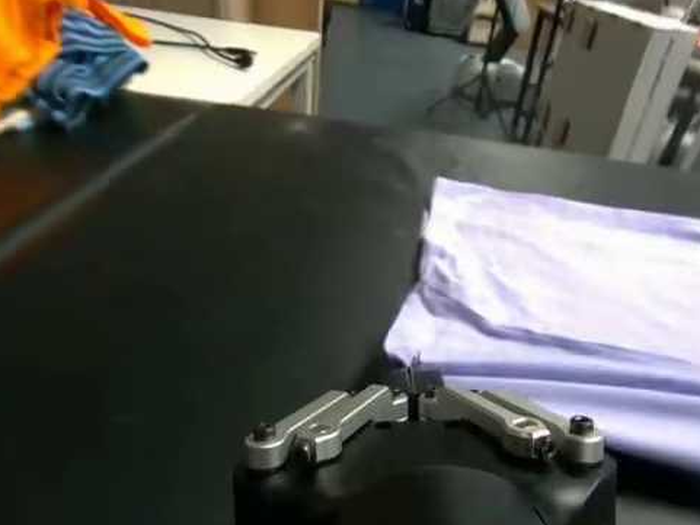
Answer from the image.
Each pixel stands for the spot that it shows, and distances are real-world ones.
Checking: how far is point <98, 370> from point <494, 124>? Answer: About 324.2 cm.
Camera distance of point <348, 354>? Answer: About 28.0 cm.
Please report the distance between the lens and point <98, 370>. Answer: About 26.1 cm.
